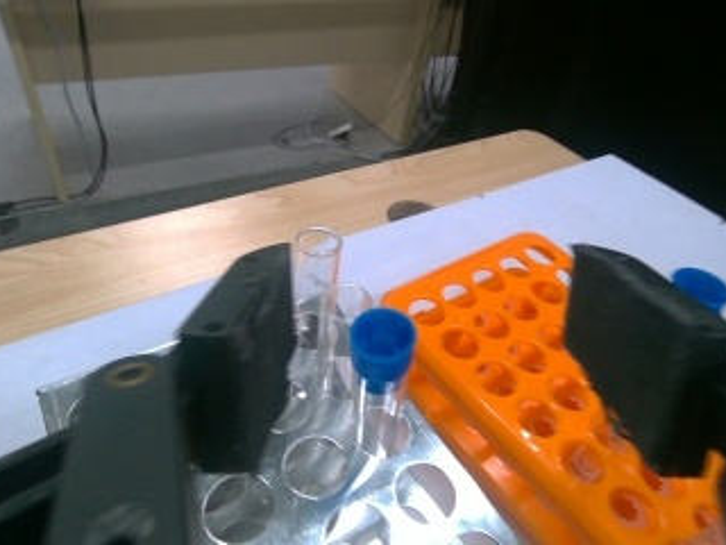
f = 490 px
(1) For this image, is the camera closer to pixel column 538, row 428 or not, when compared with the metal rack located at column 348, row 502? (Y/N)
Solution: N
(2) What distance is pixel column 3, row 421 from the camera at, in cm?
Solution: about 22.1 cm
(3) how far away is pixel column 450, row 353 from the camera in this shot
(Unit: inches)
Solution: about 8.9 in
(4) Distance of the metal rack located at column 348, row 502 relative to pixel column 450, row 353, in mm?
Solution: about 102 mm
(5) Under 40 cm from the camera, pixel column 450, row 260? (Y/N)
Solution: Y
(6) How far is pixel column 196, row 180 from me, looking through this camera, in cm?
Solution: about 158.6 cm
